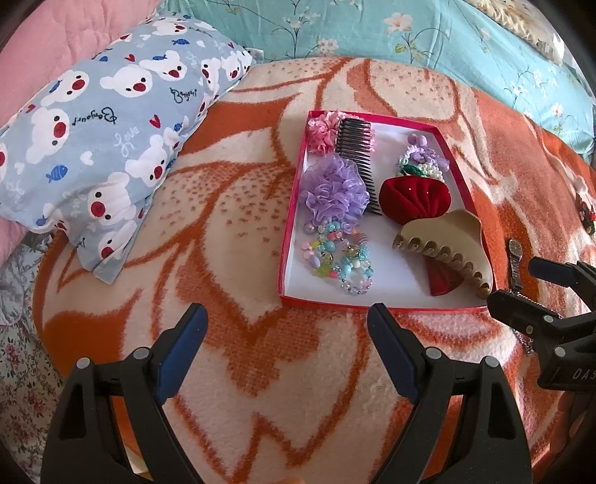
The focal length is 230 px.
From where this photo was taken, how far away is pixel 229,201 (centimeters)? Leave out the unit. 26.6
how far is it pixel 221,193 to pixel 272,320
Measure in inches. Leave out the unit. 6.6
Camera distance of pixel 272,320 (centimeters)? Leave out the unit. 18.8
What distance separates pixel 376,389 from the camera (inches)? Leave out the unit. 5.7
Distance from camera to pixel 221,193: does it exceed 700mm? No.
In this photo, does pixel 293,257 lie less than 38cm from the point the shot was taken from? Yes.
